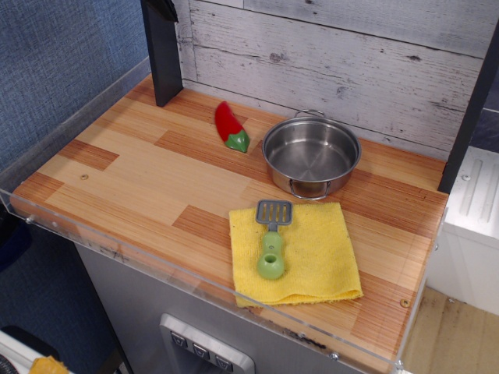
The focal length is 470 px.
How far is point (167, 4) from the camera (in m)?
0.391
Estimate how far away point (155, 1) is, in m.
0.384
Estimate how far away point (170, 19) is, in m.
0.407
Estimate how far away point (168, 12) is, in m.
0.399
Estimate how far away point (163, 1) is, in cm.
38.7
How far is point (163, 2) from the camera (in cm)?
38.8
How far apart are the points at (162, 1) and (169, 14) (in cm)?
1.6
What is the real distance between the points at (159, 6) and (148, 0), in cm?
1.2
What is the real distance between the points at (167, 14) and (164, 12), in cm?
0.3
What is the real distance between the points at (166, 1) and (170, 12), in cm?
1.1
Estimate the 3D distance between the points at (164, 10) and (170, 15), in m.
0.008
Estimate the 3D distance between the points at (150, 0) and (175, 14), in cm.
3.0
